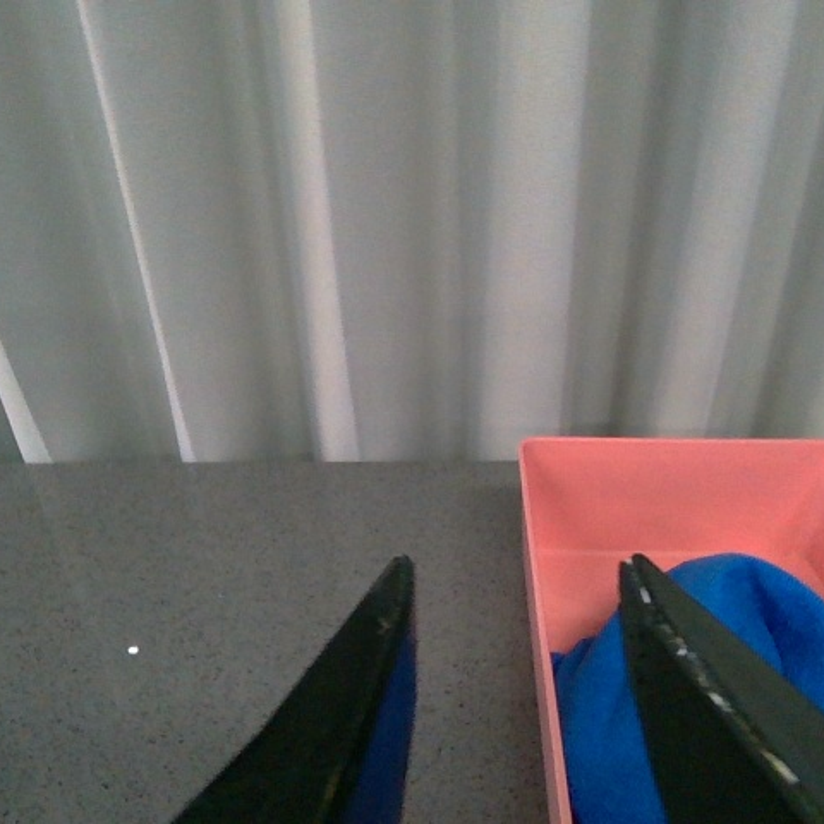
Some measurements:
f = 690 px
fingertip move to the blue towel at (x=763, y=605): Right 6.6 inches, then down 8.2 inches, then forward 7.9 inches
